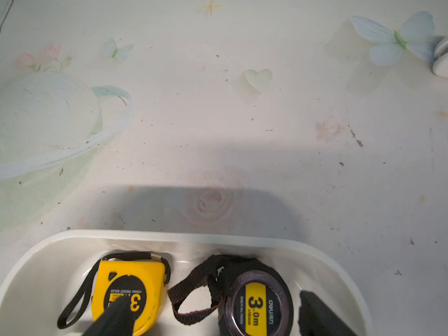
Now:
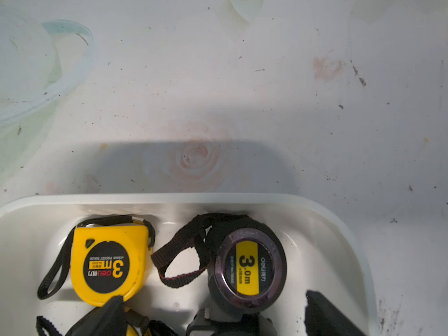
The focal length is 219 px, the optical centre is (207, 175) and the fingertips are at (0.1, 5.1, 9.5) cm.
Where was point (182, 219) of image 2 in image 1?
[196, 258]
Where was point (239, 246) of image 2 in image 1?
[248, 288]
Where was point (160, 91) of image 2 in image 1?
[183, 144]
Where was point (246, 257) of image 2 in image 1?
[255, 298]
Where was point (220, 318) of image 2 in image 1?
out of view
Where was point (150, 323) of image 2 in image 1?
out of view
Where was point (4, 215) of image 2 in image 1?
[48, 245]
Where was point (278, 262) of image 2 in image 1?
[285, 305]
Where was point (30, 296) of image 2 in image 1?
[50, 325]
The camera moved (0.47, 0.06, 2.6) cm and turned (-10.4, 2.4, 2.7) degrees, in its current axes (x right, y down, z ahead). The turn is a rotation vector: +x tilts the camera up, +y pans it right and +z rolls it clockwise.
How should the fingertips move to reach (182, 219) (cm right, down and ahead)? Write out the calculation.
In image 1: (196, 258)
Lens distortion: small
Without the rotation = (196, 258) rotated by (10.4, -2.4, -2.7) degrees = (190, 216)
Shift in x = 190 - 182 = 8 px, too small to triangulate
Depth by eye ≈ 19.0 cm
Right of the camera ≈ -2.1 cm
Down from the camera ≈ 3.5 cm
Offset = (right, down, depth) - fingertips = (-2.1, 3.5, 19.0) - (0.1, 5.1, 9.5) = (-2.2, -1.6, 9.5) cm
Between the fingers? no
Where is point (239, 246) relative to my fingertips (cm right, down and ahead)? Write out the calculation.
In image 1: (248, 288)
Lens distortion: small
Without the rotation = (248, 288) rotated by (10.4, -2.4, -2.7) degrees = (240, 239)
Shift in y = 239 - 246 = -7 px, too small to triangulate
Depth by eye ≈ 15.3 cm
Right of the camera ≈ 2.2 cm
Down from the camera ≈ 4.6 cm
Offset = (right, down, depth) - fingertips = (2.2, 4.6, 15.3) - (0.1, 5.1, 9.5) = (2.1, -0.5, 5.8) cm
Between the fingers? no
